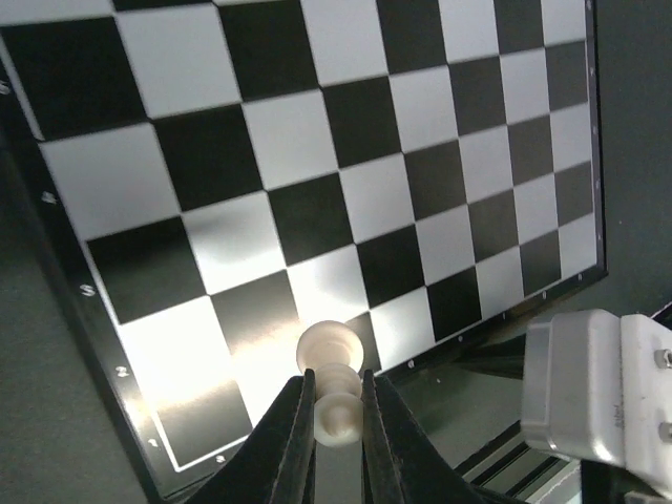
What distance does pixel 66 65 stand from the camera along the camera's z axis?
0.123 meters

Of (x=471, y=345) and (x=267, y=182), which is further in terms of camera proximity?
(x=471, y=345)

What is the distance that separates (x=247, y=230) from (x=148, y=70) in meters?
0.062

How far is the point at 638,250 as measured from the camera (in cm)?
29.9

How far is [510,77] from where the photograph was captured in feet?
0.649

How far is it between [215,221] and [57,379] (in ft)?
0.272

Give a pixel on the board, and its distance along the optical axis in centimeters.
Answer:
(315,138), 16.0 centimeters

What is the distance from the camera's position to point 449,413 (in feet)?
0.795

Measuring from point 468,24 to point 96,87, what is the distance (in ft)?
0.504

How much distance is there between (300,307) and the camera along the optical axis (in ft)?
0.557

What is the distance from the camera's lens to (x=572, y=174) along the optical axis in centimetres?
23.0

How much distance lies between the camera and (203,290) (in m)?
0.152

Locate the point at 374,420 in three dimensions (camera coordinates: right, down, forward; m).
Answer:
(0.006, 0.028, 0.069)

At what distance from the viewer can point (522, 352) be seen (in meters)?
0.197

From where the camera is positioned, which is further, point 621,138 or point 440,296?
point 621,138

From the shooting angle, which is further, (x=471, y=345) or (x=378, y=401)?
(x=471, y=345)

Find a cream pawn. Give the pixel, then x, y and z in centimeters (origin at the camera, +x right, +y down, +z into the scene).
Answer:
(329, 362), at (-0.2, 2.8, 10.7)

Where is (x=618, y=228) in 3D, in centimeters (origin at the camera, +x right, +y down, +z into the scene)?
(19.6, -1.8, 28.3)

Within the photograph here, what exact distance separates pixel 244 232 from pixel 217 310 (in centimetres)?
3.1
